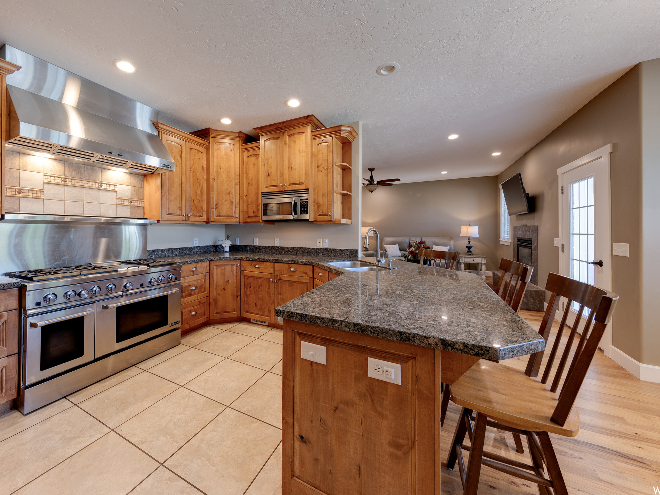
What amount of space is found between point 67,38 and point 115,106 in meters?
0.78

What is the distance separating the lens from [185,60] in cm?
214

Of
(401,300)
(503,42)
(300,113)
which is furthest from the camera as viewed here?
(300,113)

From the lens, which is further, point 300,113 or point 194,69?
point 300,113

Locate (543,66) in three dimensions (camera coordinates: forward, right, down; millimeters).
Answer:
(2309, 1835, -1559)

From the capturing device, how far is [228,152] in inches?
141

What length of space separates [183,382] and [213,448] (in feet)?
2.64

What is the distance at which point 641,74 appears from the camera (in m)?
2.25

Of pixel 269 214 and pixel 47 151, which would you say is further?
pixel 269 214

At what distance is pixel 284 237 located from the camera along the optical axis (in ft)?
13.1

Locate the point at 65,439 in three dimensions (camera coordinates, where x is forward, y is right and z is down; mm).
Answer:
(1525, -1582, 1146)

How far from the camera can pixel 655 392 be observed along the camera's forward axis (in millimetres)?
2099

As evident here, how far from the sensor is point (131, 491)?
1237 mm

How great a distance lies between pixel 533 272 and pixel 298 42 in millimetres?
4934

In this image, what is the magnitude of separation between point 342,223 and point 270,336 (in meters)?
1.69

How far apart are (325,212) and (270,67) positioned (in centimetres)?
159

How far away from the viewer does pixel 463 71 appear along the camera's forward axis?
2.36 metres

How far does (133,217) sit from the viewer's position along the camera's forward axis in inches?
117

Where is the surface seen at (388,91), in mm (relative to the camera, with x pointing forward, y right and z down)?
(2673, 583, -1581)

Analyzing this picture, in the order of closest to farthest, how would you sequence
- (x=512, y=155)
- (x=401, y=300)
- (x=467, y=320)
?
1. (x=467, y=320)
2. (x=401, y=300)
3. (x=512, y=155)

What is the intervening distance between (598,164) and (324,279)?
3103mm

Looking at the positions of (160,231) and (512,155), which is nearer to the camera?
(160,231)

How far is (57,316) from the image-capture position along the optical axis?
185cm
